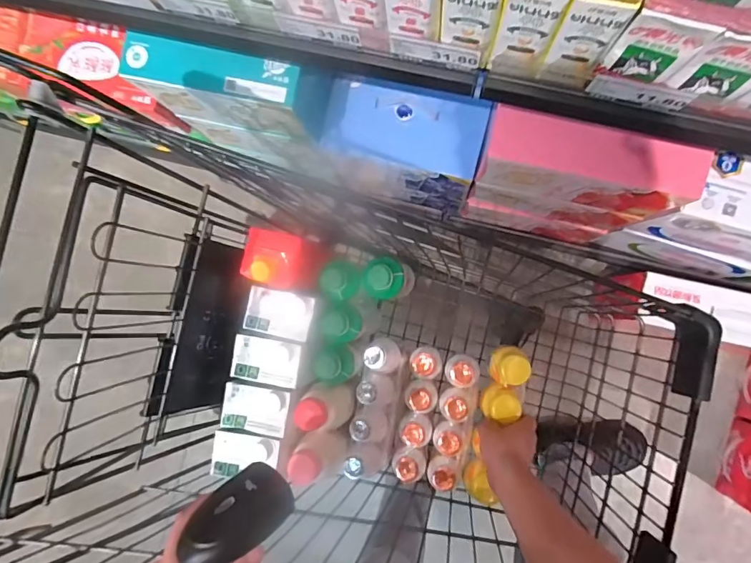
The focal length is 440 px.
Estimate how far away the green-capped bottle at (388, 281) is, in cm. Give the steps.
Edge pixels: (362, 278), (415, 278)
Physical size ≈ 7.8 cm
Size in the image = 415 - 362 = 53 px
Depth = focal length · physical size / size in the image = 440 · 7.8 / 53 = 64.8 cm
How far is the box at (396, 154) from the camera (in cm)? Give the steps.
Edge pixels: (323, 125), (478, 160)
Physical size ≈ 31.1 cm
Size in the image = √((478 - 323)² + (160 - 125)²) = 159 px
Depth = focal length · physical size / size in the image = 440 · 31.1 / 159 = 86.1 cm
